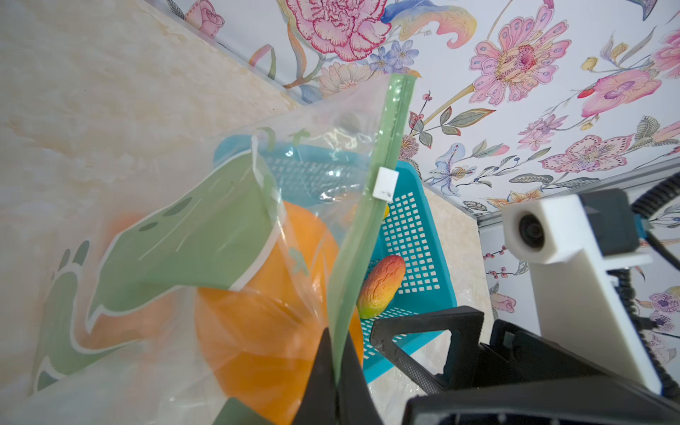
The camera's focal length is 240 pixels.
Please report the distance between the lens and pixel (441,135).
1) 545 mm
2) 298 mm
1)

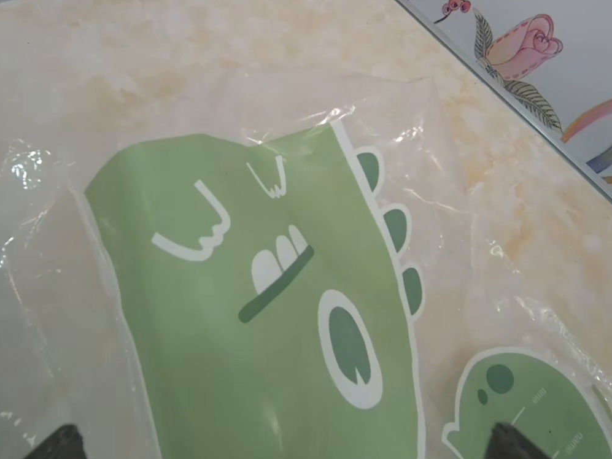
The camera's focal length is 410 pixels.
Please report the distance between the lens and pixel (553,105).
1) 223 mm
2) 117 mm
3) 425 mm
3)

